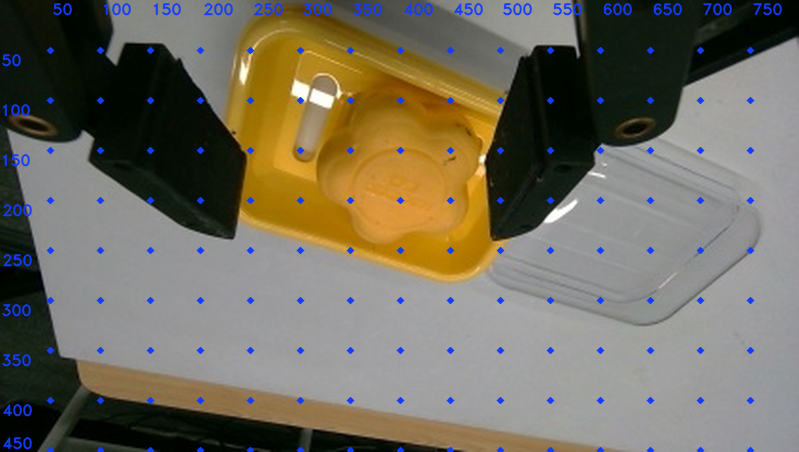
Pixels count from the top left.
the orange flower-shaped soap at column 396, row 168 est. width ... 2.3 in.
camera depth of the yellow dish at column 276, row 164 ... 7.4 in.
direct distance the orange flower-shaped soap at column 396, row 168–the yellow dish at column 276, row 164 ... 2.7 in.
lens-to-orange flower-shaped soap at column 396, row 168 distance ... 5.9 in.
